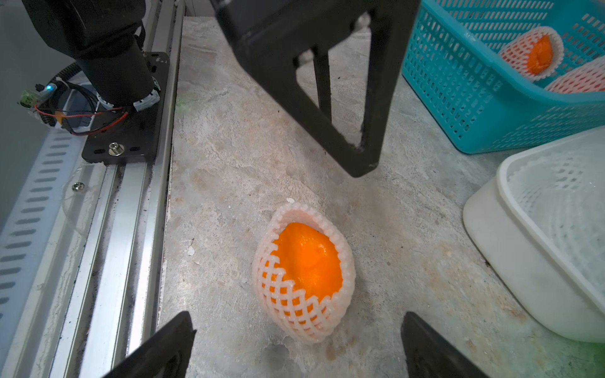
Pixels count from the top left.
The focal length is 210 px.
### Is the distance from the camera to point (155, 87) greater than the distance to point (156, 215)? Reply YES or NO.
YES.

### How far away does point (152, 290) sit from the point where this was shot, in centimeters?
19

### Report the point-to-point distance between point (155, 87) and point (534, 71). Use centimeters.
59

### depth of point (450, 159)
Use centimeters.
30

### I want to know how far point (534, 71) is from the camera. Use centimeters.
35

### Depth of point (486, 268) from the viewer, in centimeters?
22

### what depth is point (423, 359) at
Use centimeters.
8

